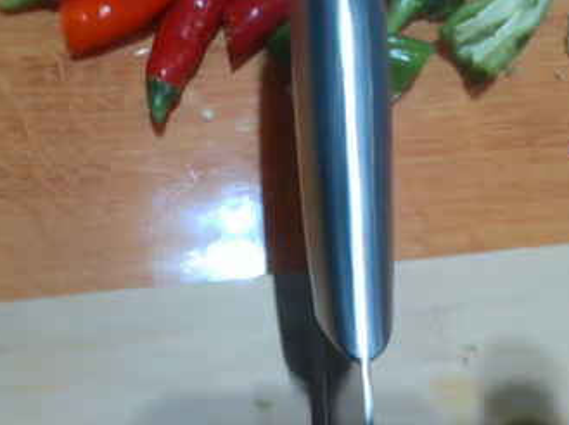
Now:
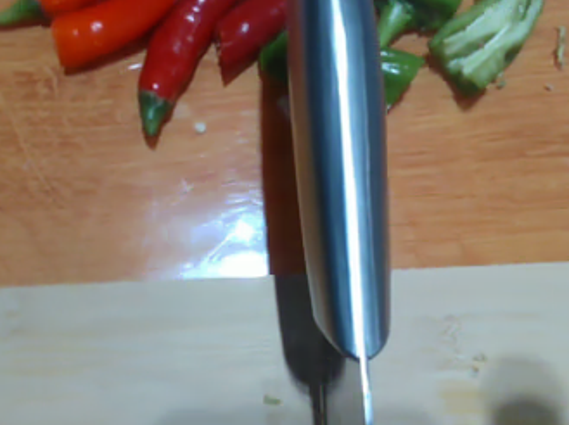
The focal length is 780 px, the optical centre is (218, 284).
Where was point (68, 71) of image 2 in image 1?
[74, 56]
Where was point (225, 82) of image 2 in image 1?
[233, 68]
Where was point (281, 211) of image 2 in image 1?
[283, 202]
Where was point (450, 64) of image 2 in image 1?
[460, 51]
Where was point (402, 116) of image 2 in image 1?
[411, 104]
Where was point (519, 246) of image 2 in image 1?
[529, 235]
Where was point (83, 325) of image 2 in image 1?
[90, 313]
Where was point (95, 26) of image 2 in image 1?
[104, 11]
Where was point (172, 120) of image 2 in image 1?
[179, 106]
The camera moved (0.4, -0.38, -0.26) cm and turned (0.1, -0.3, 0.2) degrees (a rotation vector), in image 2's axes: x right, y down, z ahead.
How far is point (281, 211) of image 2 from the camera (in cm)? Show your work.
Same point in image 1: (283, 202)
Lens distortion: small
Corrected for the turn = (283, 202) rotated by (-0.1, 0.3, -0.2) degrees = (287, 203)
Shift in y = 203 − 211 = -8 px, too small to triangulate
Depth ≈ 28.9 cm
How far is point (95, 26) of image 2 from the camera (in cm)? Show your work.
Same point in image 1: (104, 11)
Lens distortion: small
Corrected for the turn = (104, 11) rotated by (-0.1, 0.3, -0.2) degrees = (107, 13)
Shift in y = 13 − 26 = -13 px
Pixels from centre = 13 − 284 = -271 px
Depth = (focal length × move down − pixels from centre × move ahead) / shift = (780 × (-0.38) − (-271) × (-0.26)) / (-13) = (-296.4 − 70.46) / (-13) = -366.86 / (-13) = 28.2 cm
